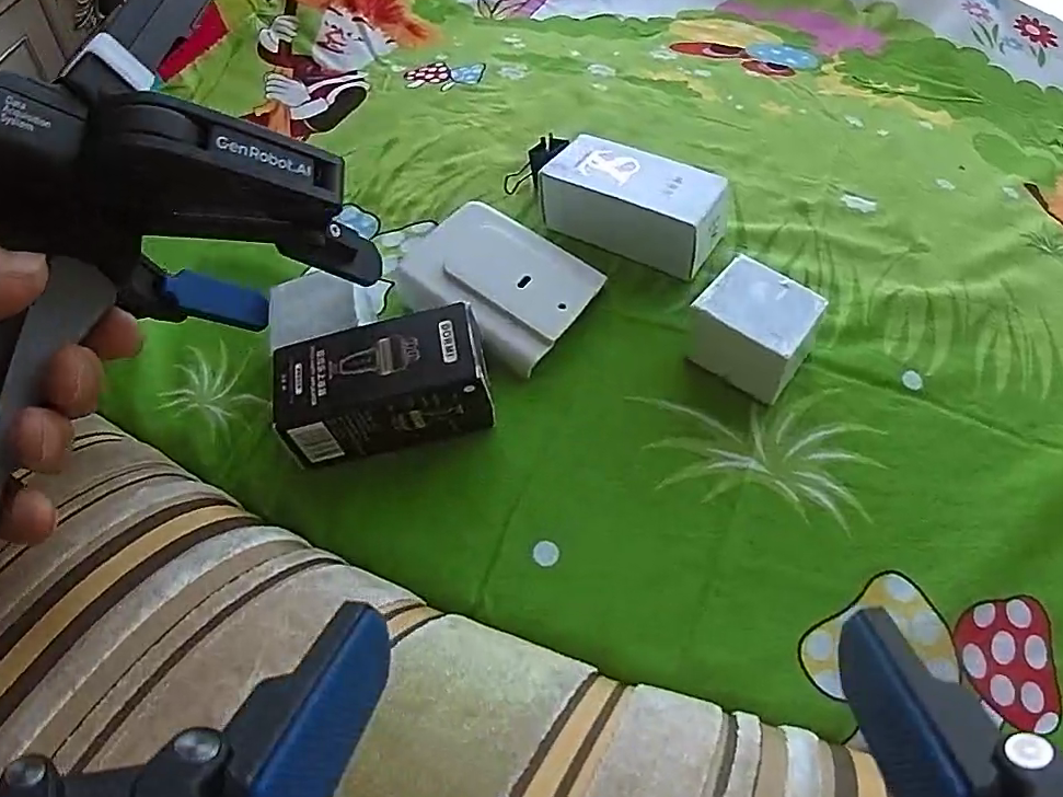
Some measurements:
the depth move for the black DORMI box at (389,384) to reach the logo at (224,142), relative to the camera, is closer
For horizontal centring in the image, the logo has to move to the right.
Left/right direction to push the black DORMI box at (389,384) to the logo: left.
The way the logo must go, vertically in the frame, to land at the black DORMI box at (389,384) is down.
